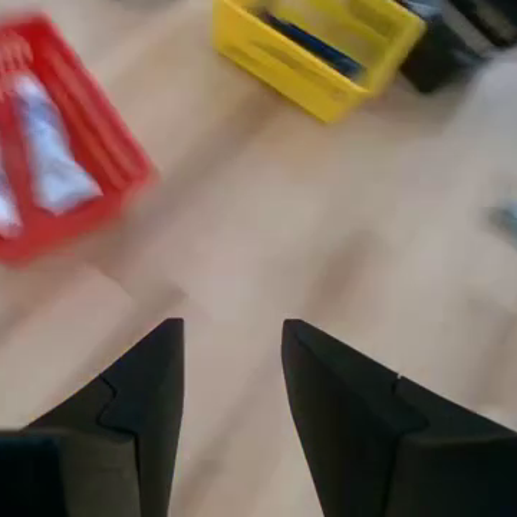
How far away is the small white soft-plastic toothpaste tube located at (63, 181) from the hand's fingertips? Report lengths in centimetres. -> 23.9
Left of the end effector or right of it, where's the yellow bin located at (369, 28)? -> right
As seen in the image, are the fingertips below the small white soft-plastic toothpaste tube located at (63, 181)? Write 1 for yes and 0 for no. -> 1
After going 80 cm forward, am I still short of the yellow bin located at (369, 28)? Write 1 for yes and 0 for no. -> 0
